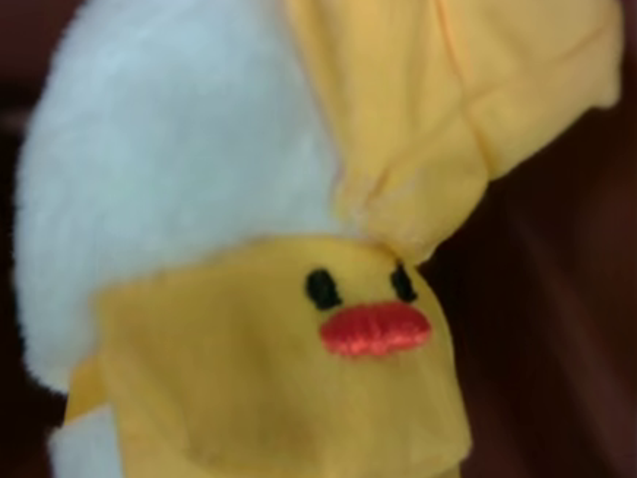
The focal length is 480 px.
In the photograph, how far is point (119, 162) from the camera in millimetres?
83

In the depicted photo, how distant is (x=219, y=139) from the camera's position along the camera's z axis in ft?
0.28

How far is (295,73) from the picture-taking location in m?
0.09

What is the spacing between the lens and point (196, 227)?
85mm

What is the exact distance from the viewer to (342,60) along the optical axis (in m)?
0.09

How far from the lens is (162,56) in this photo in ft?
0.28

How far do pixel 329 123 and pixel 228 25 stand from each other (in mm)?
25

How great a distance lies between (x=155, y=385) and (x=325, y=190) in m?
0.05

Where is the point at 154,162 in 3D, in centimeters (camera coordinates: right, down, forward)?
(-3.0, -1.4, 8.4)

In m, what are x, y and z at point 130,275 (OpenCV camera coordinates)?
(-0.035, 0.007, 0.084)

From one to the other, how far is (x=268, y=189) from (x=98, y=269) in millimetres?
35

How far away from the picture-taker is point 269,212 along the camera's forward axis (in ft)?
0.29

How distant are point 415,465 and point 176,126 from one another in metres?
0.07

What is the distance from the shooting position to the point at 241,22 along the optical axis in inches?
3.26

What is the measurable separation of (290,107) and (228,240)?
2.7 cm

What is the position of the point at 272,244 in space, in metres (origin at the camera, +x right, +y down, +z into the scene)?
(-0.009, 0.001, 0.089)

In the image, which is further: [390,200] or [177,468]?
[390,200]

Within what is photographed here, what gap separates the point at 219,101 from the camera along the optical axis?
8.4 cm
